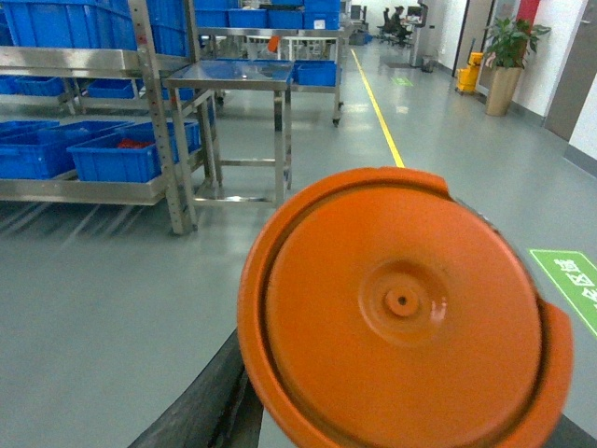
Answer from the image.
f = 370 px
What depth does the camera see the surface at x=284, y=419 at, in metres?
0.067m.
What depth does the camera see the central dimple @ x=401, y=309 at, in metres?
0.073m.
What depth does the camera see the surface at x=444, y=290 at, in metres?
0.073m.
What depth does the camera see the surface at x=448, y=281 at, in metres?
0.073m.
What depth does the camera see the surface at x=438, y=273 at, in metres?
0.073m.
